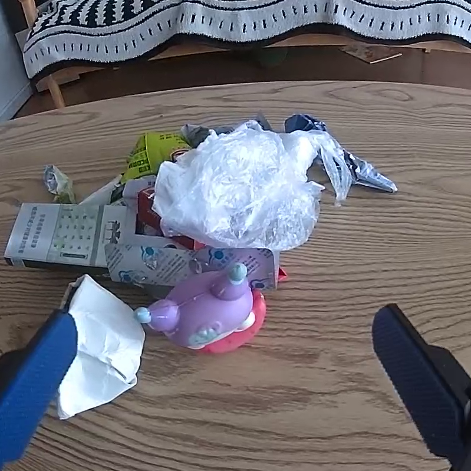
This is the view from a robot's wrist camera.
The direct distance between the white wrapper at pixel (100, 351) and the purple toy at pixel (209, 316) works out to 3 inches.
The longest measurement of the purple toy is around 2 inches.
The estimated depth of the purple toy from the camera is 7 inches.
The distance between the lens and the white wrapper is 7 inches.
